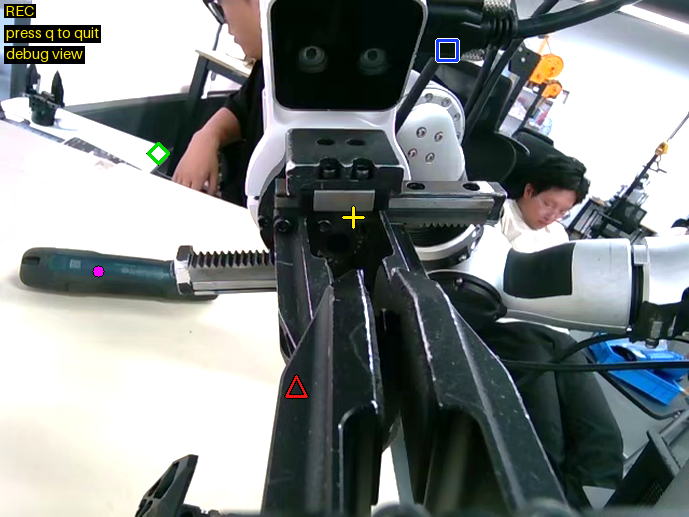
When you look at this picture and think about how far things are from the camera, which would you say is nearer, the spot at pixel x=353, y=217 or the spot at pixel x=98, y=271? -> spot at pixel x=353, y=217
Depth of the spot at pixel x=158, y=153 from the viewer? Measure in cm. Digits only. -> 98.6
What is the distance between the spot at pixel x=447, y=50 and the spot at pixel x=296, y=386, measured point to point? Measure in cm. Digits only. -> 11.2
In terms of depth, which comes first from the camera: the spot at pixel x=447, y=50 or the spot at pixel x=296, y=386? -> spot at pixel x=296, y=386
